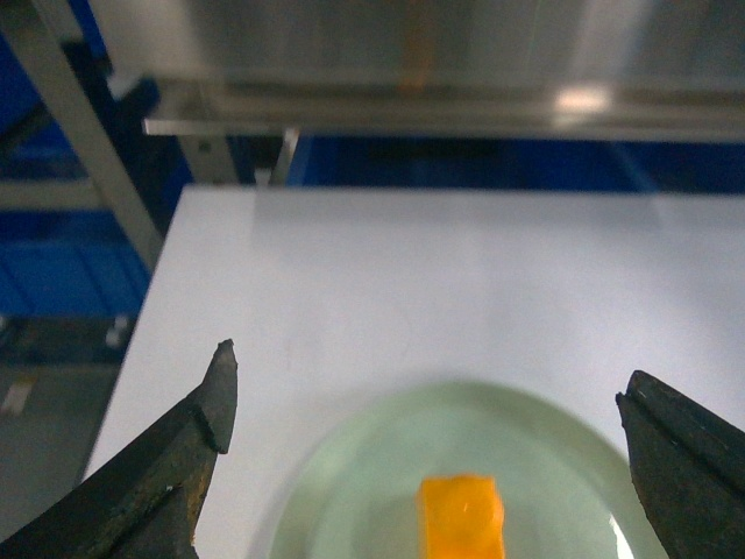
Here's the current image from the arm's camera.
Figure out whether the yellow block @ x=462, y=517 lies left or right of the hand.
right
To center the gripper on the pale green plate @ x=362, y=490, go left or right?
left
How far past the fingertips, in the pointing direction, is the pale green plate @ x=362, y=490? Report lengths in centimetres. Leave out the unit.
7.2
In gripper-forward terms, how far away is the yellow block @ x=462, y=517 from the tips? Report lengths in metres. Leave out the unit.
0.032
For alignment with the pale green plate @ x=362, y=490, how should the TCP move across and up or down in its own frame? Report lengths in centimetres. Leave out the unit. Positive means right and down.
[-1.8, 13.2]
